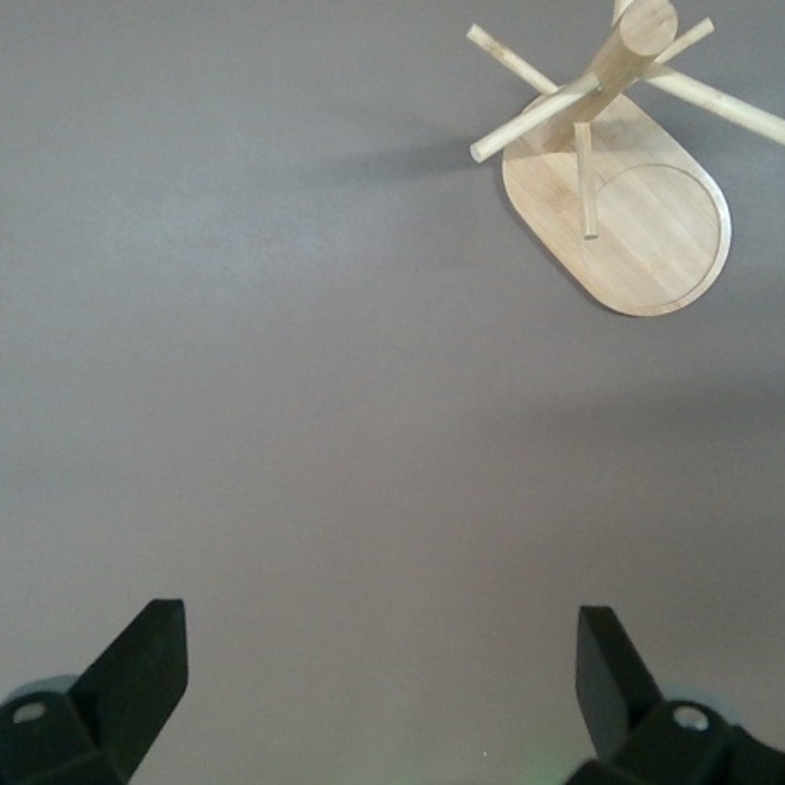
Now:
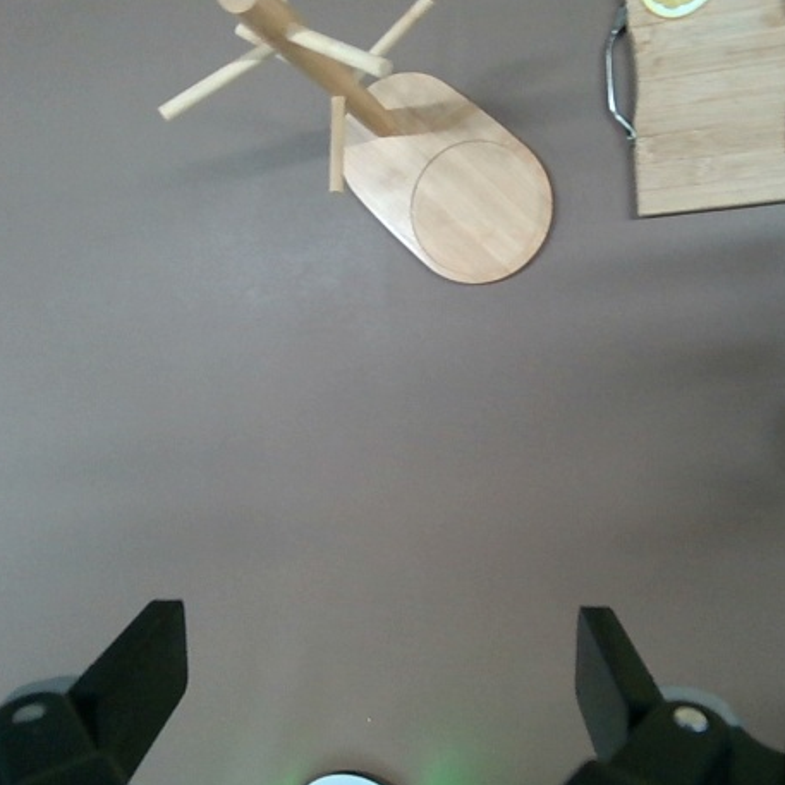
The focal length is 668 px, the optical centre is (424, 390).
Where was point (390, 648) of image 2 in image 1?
[513, 682]
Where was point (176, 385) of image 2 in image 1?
[285, 411]
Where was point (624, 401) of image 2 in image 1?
[777, 437]
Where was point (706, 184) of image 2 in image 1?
out of view
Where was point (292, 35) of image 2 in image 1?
[648, 74]
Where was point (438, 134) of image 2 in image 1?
[617, 154]
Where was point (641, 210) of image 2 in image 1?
out of view
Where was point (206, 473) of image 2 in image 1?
[318, 507]
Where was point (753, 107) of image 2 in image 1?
out of view
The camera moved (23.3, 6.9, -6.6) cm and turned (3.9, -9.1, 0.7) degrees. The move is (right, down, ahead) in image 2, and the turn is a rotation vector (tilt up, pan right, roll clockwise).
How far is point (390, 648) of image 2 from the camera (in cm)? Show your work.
Same point in image 1: (513, 682)
Lens distortion: small
Corrected for the turn = (513, 682) rotated by (-3.9, 9.1, -0.7) degrees = (634, 748)
Shift in x = 634 - 390 = 244 px
Pixels from centre = 634 - 424 = 210 px
Depth = (focal length * move right - pixels from centre * move ahead) / shift = (668 * 23.3 - 210 * (-6.6)) / 244 = (15564.4 - (-1386)) / 244 = 16950.4 / 244 = 69.5 cm
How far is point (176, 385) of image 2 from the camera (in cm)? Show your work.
Same point in image 1: (285, 411)
Lens distortion: small
Corrected for the turn = (285, 411) rotated by (-3.9, 9.1, -0.7) degrees = (393, 457)
Shift in x = 393 - 176 = 217 px
Pixels from centre = 393 - 424 = -31 px
Depth = (focal length * move right - pixels from centre * move ahead) / shift = (668 * 23.3 - (-31) * (-6.6)) / 217 = (15564.4 - 204.6) / 217 = 15359.8 / 217 = 70.8 cm
